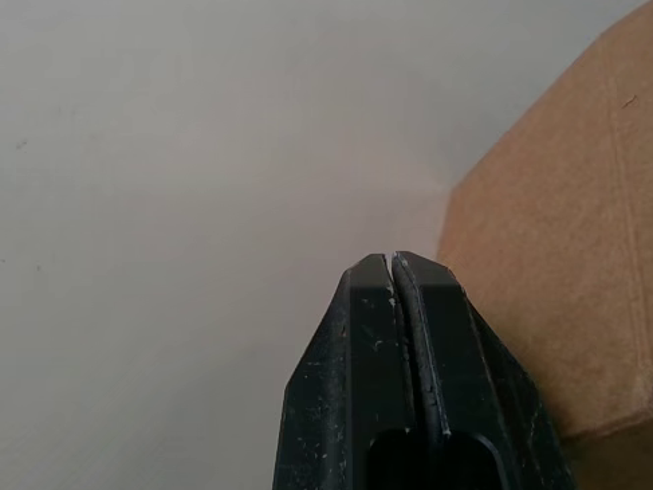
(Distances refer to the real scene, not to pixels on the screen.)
* **pixel 490,287 distance from pixel 260,274:** 4.7 centimeters
* **depth to pixel 93,191:** 11.0 centimeters
* **real distance pixel 326,359 to pixel 44,305:** 5.8 centimeters
* **camera range to pixel 260,274:** 11.3 centimeters
* **estimated 3D distance, pixel 613,367 to pixel 342,286:** 3.8 centimeters
